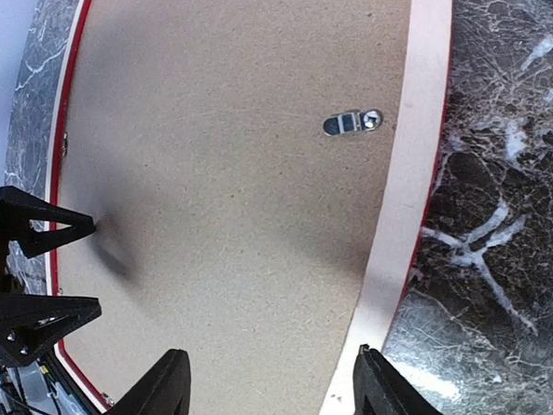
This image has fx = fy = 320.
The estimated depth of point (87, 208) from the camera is two hundred thirty-eight millimetres.
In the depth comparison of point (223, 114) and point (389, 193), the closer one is point (389, 193).
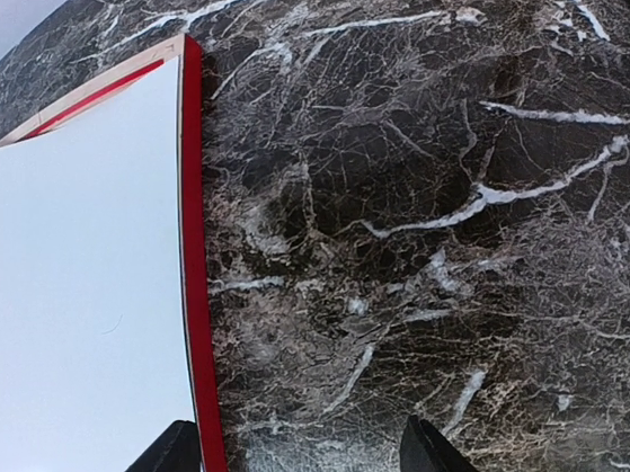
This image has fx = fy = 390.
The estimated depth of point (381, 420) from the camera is one hundred sixty-eight millimetres.
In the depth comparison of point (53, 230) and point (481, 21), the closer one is point (481, 21).
